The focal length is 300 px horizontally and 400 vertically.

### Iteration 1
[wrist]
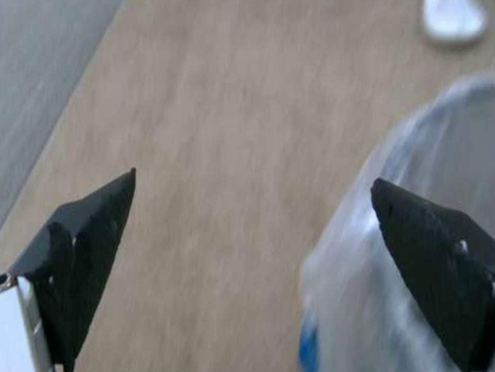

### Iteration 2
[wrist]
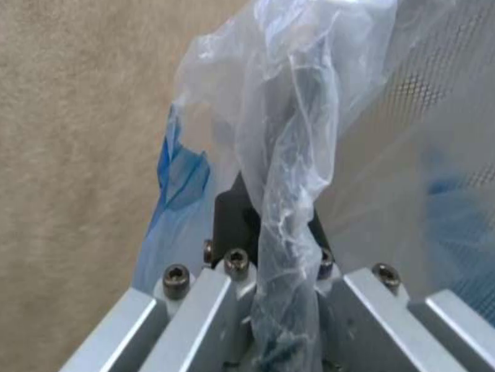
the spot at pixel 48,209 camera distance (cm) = 33
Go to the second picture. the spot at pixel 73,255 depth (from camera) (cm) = 32
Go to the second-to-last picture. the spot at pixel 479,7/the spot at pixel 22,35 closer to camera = spot at pixel 479,7
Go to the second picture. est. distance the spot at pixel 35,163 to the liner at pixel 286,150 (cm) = 36
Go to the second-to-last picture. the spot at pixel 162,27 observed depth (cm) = 78
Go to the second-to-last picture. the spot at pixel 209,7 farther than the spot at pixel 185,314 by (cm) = 37
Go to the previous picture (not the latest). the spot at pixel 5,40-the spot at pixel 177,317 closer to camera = spot at pixel 177,317
